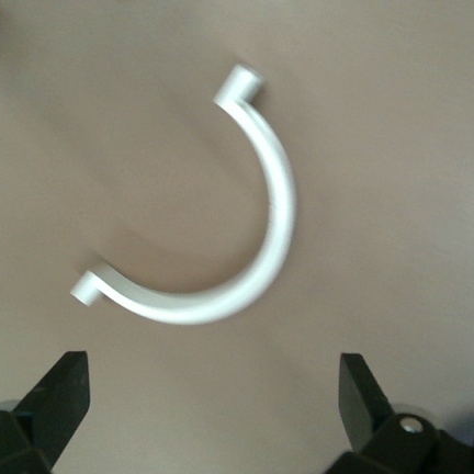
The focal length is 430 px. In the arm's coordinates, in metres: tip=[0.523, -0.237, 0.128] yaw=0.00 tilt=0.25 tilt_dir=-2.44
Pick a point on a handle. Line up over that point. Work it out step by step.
Handle: at (259, 266)
Where the gripper would land: (257, 270)
Error right in the picture ≈ 0.001 m
Error up in the picture ≈ 0.003 m
Picture right, in the arm's axes = (cos(yaw), sin(yaw)) = (cos(0.00), sin(0.00)) = (1.000, 0.000)
Picture up, in the arm's axes = (-sin(yaw), cos(yaw)) = (0.000, 1.000)
Move = error right × picture right + error up × picture up = 0.001 × (1.000, 0.000) + 0.003 × (0.000, 1.000) = (0.001, 0.003) m
Goal = tip + move = (0.523, -0.237) + (0.001, 0.003) = (0.524, -0.234) m
Distance to move = √(0.001² + 0.003²) = 0.003 m
Lined up before the move (within 0.02 m)? 0.003 < 0.02, so yes
